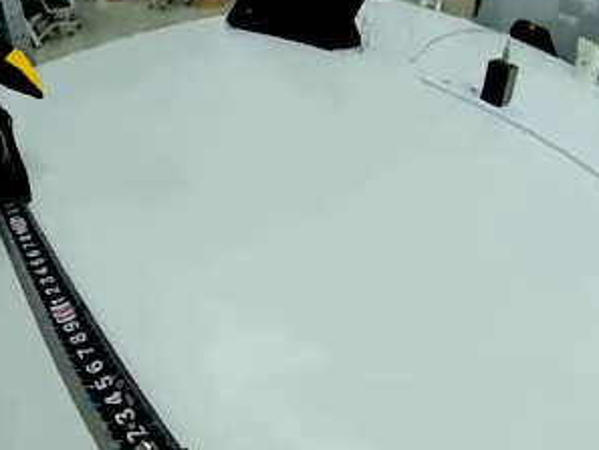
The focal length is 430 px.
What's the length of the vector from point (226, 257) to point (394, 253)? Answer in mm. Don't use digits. ninety-seven millimetres
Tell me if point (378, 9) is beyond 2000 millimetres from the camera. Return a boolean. false
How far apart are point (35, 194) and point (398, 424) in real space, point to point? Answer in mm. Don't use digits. two hundred seventy-nine millimetres
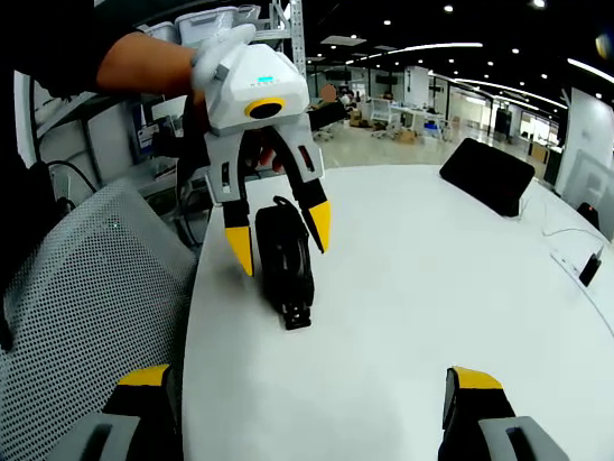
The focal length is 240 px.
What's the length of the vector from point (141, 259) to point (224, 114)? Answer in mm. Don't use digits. one hundred ninety millimetres
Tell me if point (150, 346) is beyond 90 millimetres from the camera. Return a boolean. true
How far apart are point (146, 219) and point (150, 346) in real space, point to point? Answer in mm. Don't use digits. one hundred sixty-two millimetres
